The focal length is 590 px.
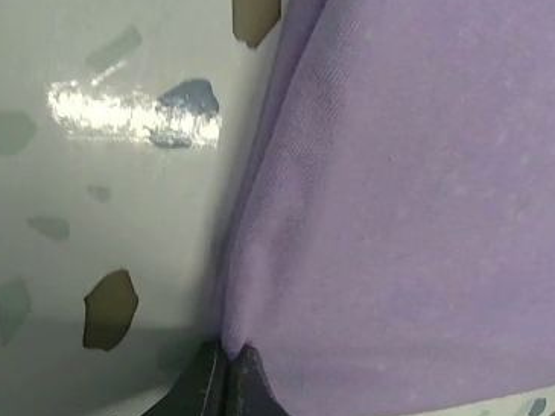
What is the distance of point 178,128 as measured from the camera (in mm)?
118

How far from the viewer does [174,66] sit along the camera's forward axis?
0.369ft

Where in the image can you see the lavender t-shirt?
(496,161)

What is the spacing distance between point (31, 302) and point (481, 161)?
120 mm

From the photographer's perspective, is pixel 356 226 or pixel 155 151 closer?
pixel 155 151

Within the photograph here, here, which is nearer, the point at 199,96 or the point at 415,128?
the point at 199,96

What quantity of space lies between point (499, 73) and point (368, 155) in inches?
1.71

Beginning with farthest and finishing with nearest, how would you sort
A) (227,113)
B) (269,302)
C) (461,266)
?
(461,266)
(269,302)
(227,113)

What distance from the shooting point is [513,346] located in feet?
0.660

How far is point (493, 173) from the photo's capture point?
6.66 inches

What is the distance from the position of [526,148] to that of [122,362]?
0.412 feet

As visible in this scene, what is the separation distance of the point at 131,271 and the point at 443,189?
0.086 m

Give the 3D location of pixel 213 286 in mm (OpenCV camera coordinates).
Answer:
(-15, 19, 139)

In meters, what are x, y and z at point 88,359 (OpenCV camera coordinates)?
(-0.042, 0.034, 0.129)

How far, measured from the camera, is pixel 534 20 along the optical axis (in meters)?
0.154

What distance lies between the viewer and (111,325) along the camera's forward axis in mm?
129

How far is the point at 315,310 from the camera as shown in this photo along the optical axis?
0.152m

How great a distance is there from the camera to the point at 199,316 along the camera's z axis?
14.1 centimetres
